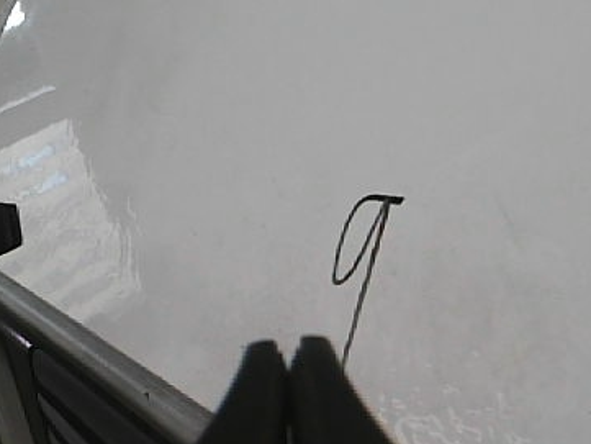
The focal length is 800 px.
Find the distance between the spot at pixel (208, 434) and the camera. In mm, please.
87 mm.

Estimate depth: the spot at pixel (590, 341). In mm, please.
278 mm.

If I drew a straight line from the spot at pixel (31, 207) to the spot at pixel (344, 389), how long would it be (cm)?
59.6 cm.

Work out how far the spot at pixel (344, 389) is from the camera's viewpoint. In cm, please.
9.5 cm.

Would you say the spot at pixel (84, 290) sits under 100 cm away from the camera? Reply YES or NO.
YES.

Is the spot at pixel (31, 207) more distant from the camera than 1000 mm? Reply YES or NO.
NO.

